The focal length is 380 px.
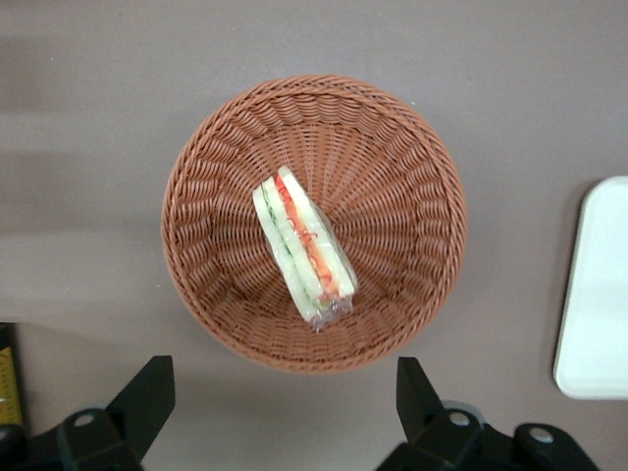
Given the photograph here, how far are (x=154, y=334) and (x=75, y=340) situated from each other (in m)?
0.10

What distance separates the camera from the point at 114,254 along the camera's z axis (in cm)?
42.2

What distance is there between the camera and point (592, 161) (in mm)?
404

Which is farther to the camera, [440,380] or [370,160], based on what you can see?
[440,380]

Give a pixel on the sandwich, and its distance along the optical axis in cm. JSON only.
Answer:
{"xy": [305, 245], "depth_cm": 32.4}

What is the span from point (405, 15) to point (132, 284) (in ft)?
1.33

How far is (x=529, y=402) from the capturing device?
46.9 cm

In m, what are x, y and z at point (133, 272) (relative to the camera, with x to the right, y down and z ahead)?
(-0.206, 0.036, 0.427)

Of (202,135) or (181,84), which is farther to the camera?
(181,84)

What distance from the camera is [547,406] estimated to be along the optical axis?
1.545ft

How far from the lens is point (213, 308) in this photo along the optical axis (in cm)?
39.3

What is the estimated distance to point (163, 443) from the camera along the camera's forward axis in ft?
1.57

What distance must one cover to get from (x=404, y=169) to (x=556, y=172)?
169 millimetres

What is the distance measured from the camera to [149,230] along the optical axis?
416 mm

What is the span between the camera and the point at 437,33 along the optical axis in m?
0.38

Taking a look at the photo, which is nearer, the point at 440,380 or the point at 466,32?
the point at 466,32

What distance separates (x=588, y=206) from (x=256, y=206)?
352 mm

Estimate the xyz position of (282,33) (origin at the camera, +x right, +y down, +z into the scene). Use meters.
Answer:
(-0.034, -0.204, 0.374)

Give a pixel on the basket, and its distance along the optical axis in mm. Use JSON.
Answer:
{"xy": [206, 196], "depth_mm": 387}
